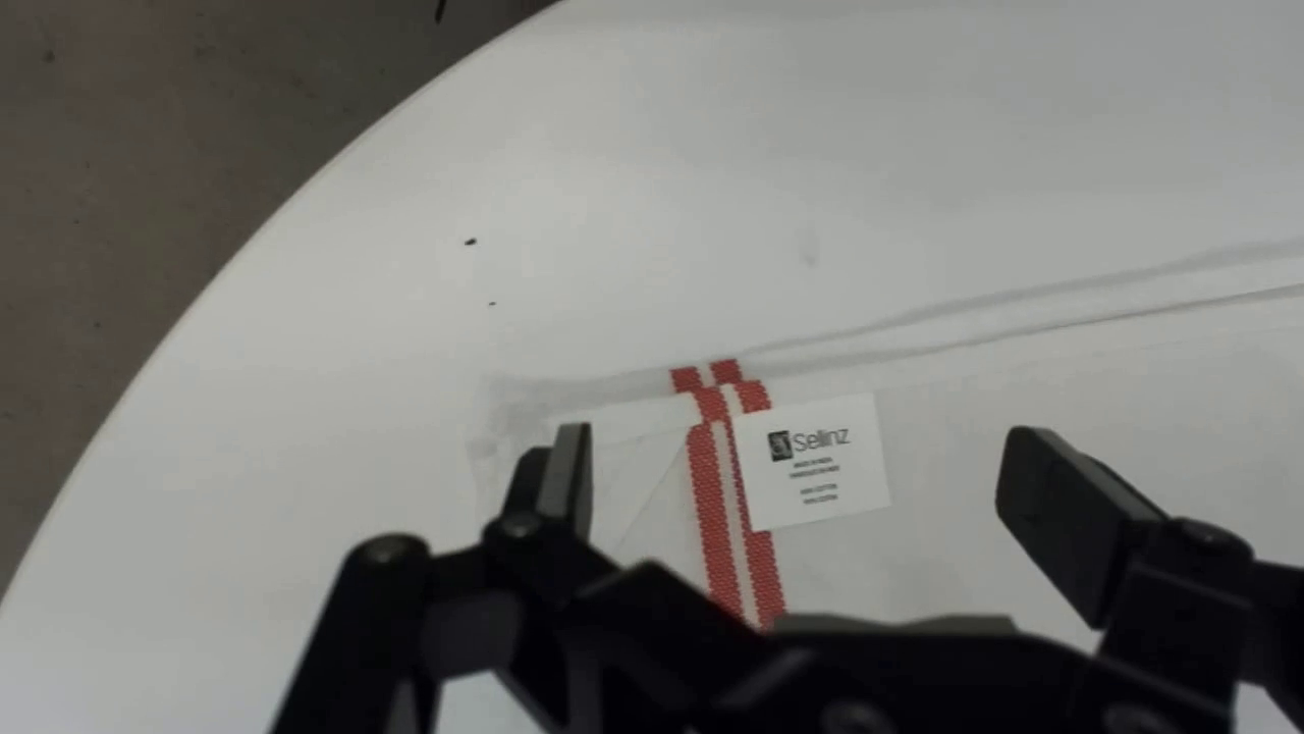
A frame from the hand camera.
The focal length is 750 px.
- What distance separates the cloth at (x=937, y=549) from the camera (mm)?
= 266
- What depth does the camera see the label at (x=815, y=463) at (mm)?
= 264
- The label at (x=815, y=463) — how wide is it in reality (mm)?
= 51
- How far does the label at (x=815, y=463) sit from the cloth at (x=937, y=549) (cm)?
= 5.3
